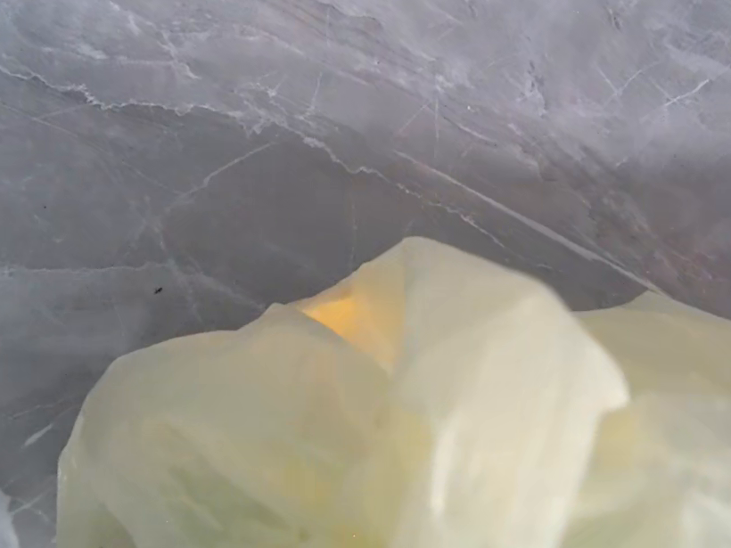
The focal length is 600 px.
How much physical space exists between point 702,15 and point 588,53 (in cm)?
11.8

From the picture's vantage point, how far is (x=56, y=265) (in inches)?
10.18

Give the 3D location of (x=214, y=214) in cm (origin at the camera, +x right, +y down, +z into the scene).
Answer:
(-7.2, -2.7, 28.3)

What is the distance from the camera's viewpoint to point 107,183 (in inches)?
10.85

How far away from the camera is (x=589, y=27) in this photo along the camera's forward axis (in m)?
0.39

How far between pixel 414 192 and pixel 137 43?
16.0cm

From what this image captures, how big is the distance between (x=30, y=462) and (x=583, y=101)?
0.34m

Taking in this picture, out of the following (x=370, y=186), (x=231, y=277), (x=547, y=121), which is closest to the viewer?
(x=231, y=277)

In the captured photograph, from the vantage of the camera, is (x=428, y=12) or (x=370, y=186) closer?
(x=370, y=186)

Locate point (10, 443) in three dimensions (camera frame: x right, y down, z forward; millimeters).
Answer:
(-136, 60, 235)

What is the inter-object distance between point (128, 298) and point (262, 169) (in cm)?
8.5

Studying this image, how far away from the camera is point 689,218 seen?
35.6cm

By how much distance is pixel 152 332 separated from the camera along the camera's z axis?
26.0 centimetres

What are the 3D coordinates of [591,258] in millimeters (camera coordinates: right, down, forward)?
(125, -9, 328)

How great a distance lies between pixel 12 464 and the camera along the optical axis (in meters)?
0.23

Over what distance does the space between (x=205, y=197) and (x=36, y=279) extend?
0.255ft

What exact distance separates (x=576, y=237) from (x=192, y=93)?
0.716 ft

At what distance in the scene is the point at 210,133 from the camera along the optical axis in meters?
0.30

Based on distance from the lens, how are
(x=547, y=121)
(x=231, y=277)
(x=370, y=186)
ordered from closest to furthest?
(x=231, y=277) < (x=370, y=186) < (x=547, y=121)

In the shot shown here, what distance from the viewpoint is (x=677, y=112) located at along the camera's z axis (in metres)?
0.38

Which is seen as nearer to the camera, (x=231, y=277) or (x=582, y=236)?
(x=231, y=277)

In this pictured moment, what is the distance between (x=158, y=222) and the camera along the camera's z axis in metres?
0.28

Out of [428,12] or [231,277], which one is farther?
[428,12]
